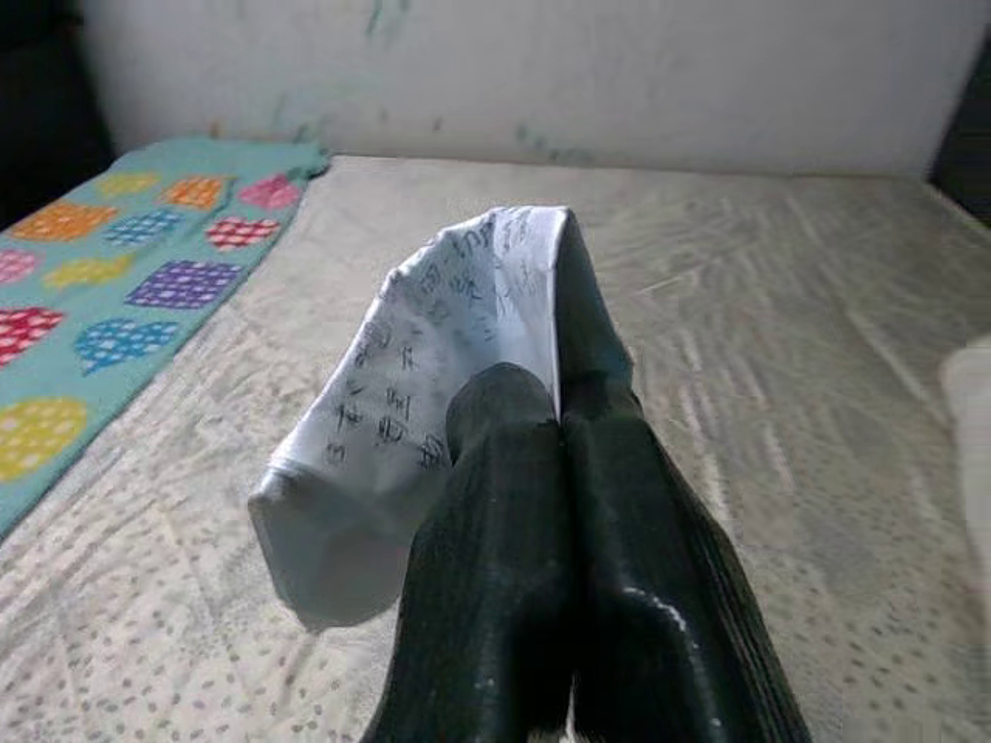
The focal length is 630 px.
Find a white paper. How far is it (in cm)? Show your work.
Location: (414, 407)
Endpoints: (273, 580), (563, 231)
Apparent span = √((563 - 273)² + (580 - 231)²) = 454 px
Real span ≈ 6.9 cm
Distance = focal length · real span / apparent span = 630 · 6.9 / 454 = 9.6 cm
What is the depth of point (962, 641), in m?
0.493
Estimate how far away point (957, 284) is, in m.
0.942
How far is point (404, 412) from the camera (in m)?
0.100
